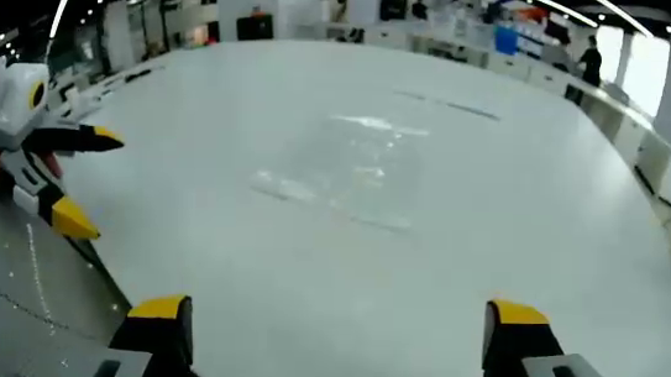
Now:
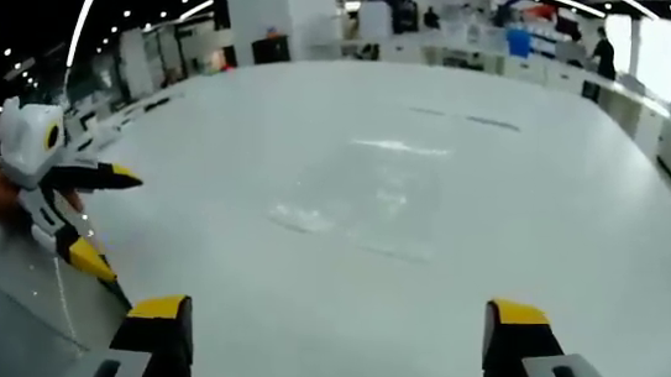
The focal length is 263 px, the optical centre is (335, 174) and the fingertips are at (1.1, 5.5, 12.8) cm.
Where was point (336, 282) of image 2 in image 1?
[318, 250]
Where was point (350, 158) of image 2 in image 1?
[333, 133]
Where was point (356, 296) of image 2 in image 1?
[339, 264]
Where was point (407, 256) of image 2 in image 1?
[388, 230]
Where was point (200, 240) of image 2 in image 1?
[181, 206]
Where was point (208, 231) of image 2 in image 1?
[189, 197]
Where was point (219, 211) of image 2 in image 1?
[200, 178]
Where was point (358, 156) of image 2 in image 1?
[341, 131]
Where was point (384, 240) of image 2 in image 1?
[366, 212]
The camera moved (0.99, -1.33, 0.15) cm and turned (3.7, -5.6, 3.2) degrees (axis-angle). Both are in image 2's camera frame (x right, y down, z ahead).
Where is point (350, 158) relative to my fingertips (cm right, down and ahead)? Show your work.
Match in image 1: (333, 133)
Lens distortion: small
With the camera's turn undone = (333, 133) rotated by (-3.7, 5.6, -3.2) degrees = (357, 150)
Parallax in y = 150 - 158 = -8 px, too small to triangulate
Depth by eye: about 37.7 cm
Right of the camera = (x - centre x) * depth / focal length = (350 - 335) * 37.7 / 263 = 2.2 cm
Down from the camera = (y - centre y) * depth / focal length = (158 - 174) * 37.7 / 263 = -2.3 cm
From the fingertips = (right, down, depth) - fingertips = (2.2, -2.3, 37.7) - (1.1, 5.5, 12.8) = (1.1, -7.8, 24.9) cm
Is that point where the fingertips would close? no
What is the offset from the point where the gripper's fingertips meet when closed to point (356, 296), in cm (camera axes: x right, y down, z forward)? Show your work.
Match in image 1: (339, 264)
Lens distortion: too large to triangulate
Depth by eye: about 19.2 cm
Right of the camera: about 1.6 cm
Down from the camera: about 9.6 cm
From the fingertips = (right, down, depth) - fingertips = (1.6, 9.6, 19.2) - (1.1, 5.5, 12.8) = (0.5, 4.1, 6.4) cm
Is that point where the fingertips would close? no
